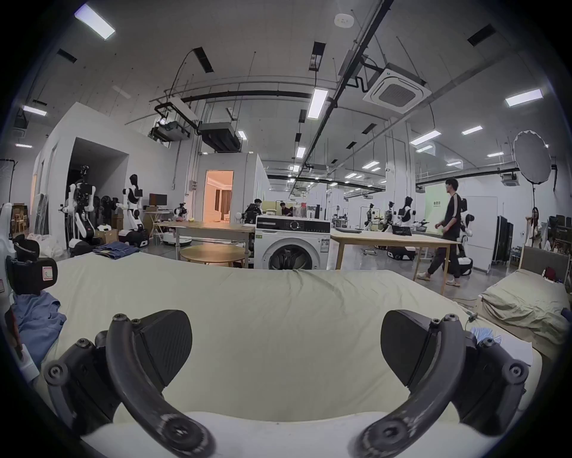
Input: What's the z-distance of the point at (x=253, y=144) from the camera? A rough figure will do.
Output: 839 cm
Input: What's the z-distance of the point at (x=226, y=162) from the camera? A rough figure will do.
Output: 593 cm
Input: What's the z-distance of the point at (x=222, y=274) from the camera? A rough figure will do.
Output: 77 cm
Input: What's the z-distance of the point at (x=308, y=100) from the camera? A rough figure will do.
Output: 516 cm
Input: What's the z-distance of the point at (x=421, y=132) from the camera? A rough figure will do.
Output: 519 cm
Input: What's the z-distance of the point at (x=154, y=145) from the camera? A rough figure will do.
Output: 401 cm
